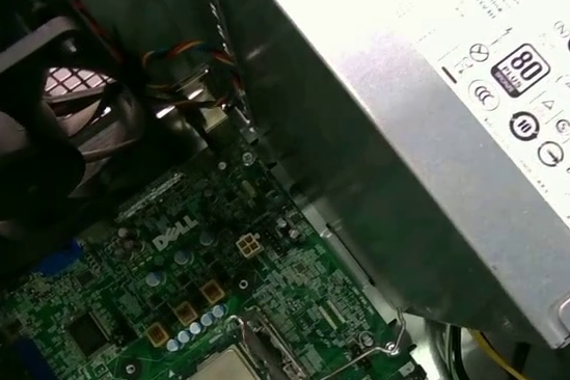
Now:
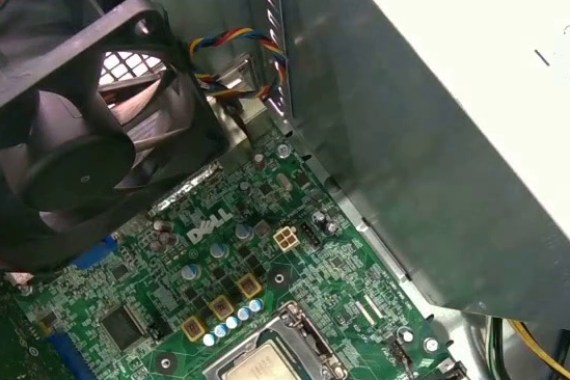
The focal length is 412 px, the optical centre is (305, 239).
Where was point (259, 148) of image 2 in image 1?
[223, 156]
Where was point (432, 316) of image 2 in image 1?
[395, 321]
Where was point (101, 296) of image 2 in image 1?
[67, 303]
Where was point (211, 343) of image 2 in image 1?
[175, 348]
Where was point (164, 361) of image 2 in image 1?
[129, 367]
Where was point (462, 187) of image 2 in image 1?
[390, 197]
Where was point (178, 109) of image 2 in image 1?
[130, 120]
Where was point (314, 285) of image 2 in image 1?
[277, 290]
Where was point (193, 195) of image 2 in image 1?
[159, 202]
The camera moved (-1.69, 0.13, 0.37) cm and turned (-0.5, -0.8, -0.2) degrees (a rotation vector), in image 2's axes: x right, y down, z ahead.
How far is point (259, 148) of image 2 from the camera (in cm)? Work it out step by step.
Same point in image 1: (223, 156)
Lens distortion: small
Without the rotation = (223, 156) rotated by (0.5, 0.8, 0.2) degrees = (229, 152)
Disparity in x = 229 - 259 = -30 px
Pixels from centre = 229 - 305 = -76 px
Depth = (focal length * move right - pixels from centre * move ahead) / disparity = (412 * (-1.69) - (-76) * 0.37) / (-30) = (-696.28 - (-28.12)) / (-30) = -668.16 / (-30) = 22.3 cm
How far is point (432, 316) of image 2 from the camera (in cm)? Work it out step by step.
Same point in image 1: (395, 321)
Lens distortion: small
Without the rotation = (395, 321) rotated by (0.5, 0.8, 0.2) degrees = (401, 318)
Disparity in x = 401 - 432 = -31 px
Pixels from centre = 401 - 305 = 96 px
Depth = (focal length * move right - pixels from centre * move ahead) / disparity = (412 * (-1.69) - 96 * 0.37) / (-31) = (-696.28 - 35.52) / (-31) = -731.8 / (-31) = 23.6 cm
